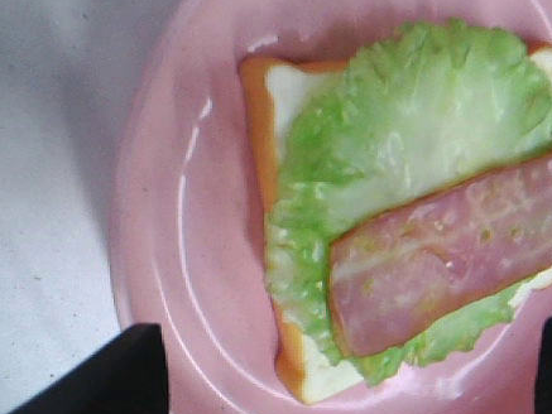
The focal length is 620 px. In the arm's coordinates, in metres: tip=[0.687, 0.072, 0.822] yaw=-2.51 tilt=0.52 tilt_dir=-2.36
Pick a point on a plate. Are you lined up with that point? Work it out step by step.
Plate: pixel (188, 242)
Where the gripper would land: (208, 232)
Gap right in the picture ≈ -0.006 m
Gap up in the picture ≈ -0.003 m
Picture right, in the arm's axes = (cos(yaw), sin(yaw)) = (cos(-2.51), sin(-2.51)) = (-0.807, -0.590)
Picture up, in the arm's axes = (-sin(yaw), cos(yaw)) = (0.590, -0.807)
Move = gap right · picture right + gap up · picture up = -0.006 · (-0.807, -0.590) + (-0.003) · (0.590, -0.807) = (0.003, 0.006) m
Goal = tip + move = (0.687, 0.072) + (0.003, 0.006) = (0.690, 0.078) m
Distance to move = √(0.003² + 0.006²) = 0.007 m
Lined up (within 0.02 m)? 0.007 < 0.02, so yes
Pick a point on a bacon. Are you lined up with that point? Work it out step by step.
Bacon: pixel (460, 242)
Where the gripper would land: (208, 232)
Gap right in the picture ≈ 0.074 m
Gap up in the picture ≈ -0.006 m
Picture right, in the arm's axes = (cos(yaw), sin(yaw)) = (cos(-2.51), sin(-2.51)) = (-0.807, -0.590)
Picture up, in the arm's axes = (-sin(yaw), cos(yaw)) = (0.590, -0.807)
Move = gap right · picture right + gap up · picture up = 0.074 · (-0.807, -0.590) + (-0.006) · (0.590, -0.807) = (-0.063, -0.039) m
Goal = tip + move = (0.687, 0.072) + (-0.063, -0.039) = (0.624, 0.033) m
Distance to move = √((-0.063)² + (-0.039)²) = 0.074 m
Lined up (within 0.02 m)? 0.074 ≥ 0.02, so no
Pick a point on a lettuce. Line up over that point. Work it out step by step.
Lettuce: pixel (416, 115)
Where the gripper would land: (208, 232)
Gap right in the picture ≈ 0.057 m
Gap up in the picture ≈ 0.036 m
Picture right, in the arm's axes = (cos(yaw), sin(yaw)) = (cos(-2.51), sin(-2.51)) = (-0.807, -0.590)
Picture up, in the arm's axes = (-sin(yaw), cos(yaw)) = (0.590, -0.807)
Move = gap right · picture right + gap up · picture up = 0.057 · (-0.807, -0.590) + 0.036 · (0.590, -0.807) = (-0.025, -0.063) m
Goal = tip + move = (0.687, 0.072) + (-0.025, -0.063) = (0.662, 0.009) m
Distance to move = √((-0.025)² + (-0.063)²) = 0.068 m
Lined up already (within 0.02 m)? 0.068 ≥ 0.02, so no
